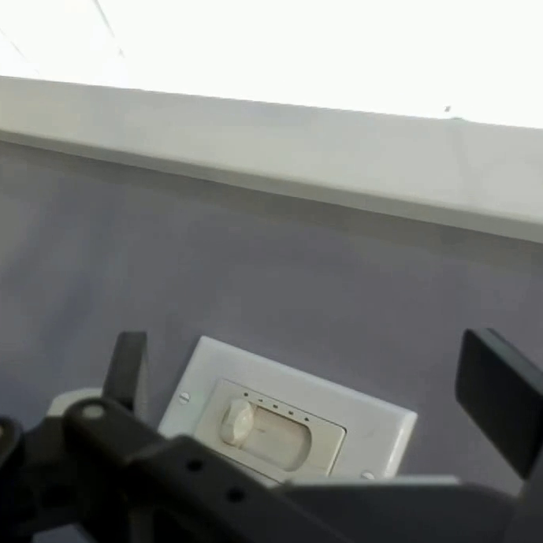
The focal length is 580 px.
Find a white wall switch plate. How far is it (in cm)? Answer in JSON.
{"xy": [301, 428], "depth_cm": 26.5}
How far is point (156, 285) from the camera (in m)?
0.341
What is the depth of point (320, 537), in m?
0.074
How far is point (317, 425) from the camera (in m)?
0.261
